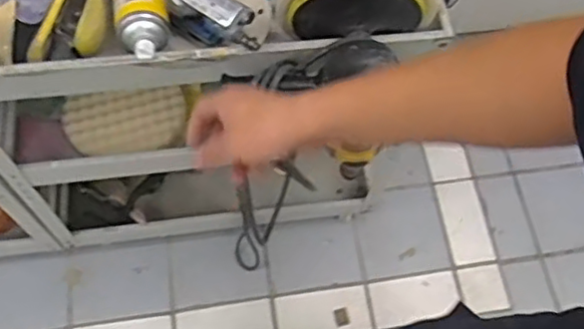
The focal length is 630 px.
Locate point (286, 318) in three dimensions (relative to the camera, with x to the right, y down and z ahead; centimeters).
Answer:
(-0.9, 32.4, 137.1)

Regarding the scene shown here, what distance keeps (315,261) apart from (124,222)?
419 mm

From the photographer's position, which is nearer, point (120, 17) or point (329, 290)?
point (120, 17)

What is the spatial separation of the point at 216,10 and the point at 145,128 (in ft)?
1.13

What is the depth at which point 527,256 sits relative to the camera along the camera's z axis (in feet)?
4.82

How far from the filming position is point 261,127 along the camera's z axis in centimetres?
51.4

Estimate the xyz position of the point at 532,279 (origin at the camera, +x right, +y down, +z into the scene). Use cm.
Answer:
(55.5, 26.2, 144.6)

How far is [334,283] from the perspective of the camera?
4.635ft

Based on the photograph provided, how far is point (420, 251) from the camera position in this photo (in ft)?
4.73

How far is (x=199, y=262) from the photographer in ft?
4.52

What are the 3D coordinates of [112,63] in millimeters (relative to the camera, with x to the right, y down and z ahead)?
(-215, -123, 760)

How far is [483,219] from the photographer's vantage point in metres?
1.48

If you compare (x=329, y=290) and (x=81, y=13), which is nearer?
(x=81, y=13)

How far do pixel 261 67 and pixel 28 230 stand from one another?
67.8 cm

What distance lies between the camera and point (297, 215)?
1.41m

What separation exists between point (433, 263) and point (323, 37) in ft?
2.64

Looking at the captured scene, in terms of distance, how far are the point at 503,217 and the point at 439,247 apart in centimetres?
17.8

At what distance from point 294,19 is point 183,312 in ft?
2.60

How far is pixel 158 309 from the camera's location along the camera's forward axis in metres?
1.37

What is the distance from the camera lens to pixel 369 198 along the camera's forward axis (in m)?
1.41
